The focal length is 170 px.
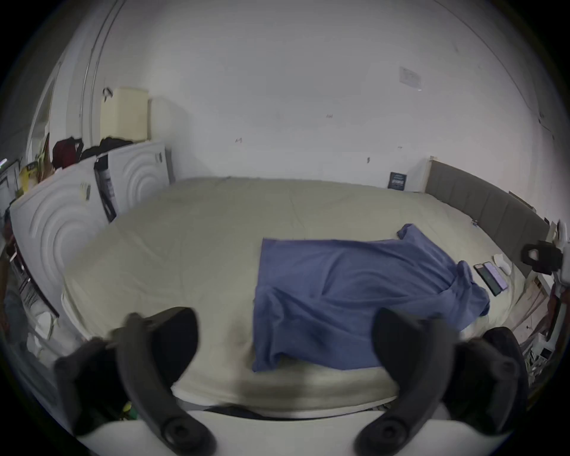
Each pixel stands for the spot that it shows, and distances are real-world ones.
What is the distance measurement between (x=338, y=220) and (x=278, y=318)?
42.7 centimetres

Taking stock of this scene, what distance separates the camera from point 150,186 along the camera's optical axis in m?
0.906

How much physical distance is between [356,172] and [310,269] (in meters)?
1.083

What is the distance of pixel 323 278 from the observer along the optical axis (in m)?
0.349

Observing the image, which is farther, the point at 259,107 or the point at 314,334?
the point at 259,107

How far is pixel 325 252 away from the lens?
423mm

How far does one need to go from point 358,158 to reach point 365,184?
0.215m

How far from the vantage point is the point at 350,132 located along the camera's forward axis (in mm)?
1036

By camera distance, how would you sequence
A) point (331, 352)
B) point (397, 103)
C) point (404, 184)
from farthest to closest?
point (404, 184), point (397, 103), point (331, 352)

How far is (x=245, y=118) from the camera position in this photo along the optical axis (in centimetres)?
102.0

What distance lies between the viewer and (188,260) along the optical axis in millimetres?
382

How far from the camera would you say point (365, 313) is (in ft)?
0.892

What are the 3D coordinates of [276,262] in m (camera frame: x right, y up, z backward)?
(-0.020, -0.081, -0.393)

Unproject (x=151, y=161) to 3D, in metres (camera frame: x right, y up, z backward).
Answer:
(-0.934, 0.467, -0.877)

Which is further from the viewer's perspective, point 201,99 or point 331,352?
point 201,99

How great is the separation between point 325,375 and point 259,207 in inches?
23.58

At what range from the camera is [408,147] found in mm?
1032

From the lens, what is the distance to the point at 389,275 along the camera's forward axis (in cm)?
35.3

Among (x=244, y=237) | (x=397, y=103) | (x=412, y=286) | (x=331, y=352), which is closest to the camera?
(x=331, y=352)

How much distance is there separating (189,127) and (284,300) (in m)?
1.415

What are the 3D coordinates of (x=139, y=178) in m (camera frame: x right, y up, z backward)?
(-0.936, 0.321, -0.789)

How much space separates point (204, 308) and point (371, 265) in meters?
0.389

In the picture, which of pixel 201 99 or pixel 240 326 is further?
pixel 201 99
